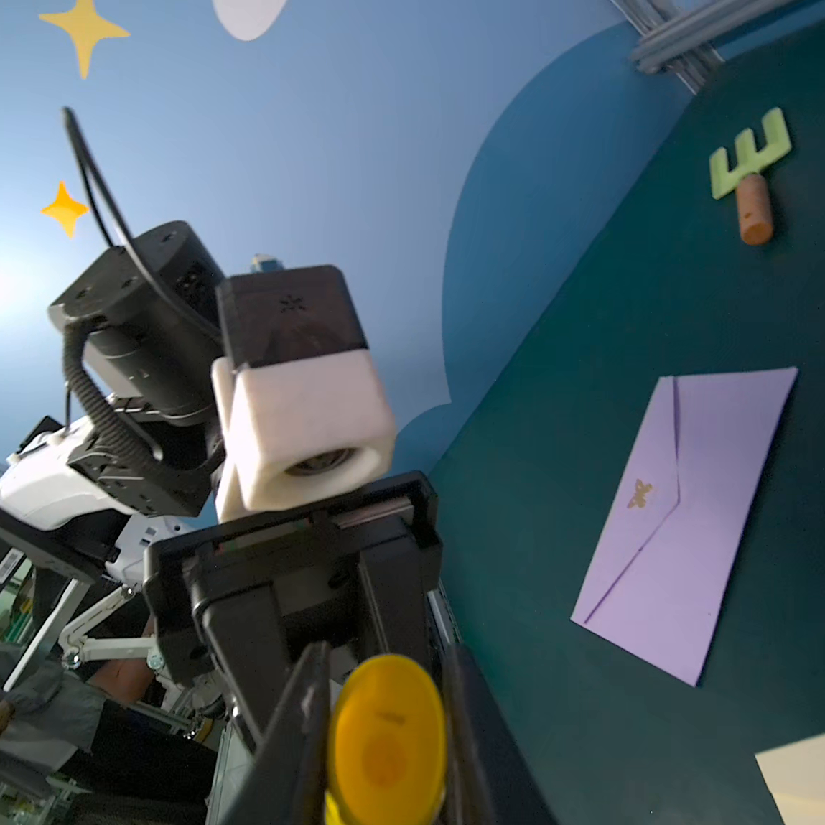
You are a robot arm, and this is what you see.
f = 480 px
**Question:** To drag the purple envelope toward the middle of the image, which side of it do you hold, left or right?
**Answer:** left

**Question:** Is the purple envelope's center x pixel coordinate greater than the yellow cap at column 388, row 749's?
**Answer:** yes

